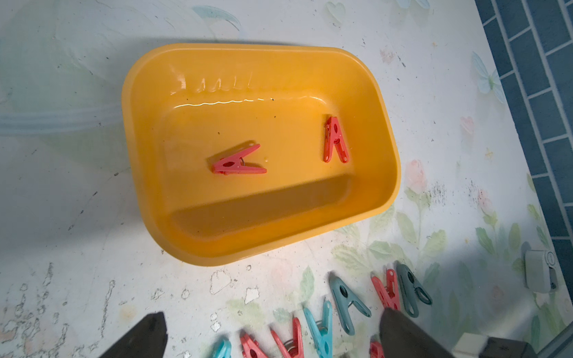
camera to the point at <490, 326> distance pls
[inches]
14.4 in
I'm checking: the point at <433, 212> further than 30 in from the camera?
no
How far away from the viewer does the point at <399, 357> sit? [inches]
3.1 in
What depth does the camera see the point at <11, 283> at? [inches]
6.3 in
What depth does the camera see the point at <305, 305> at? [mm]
250 mm
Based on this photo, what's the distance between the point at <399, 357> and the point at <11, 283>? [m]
0.261 m
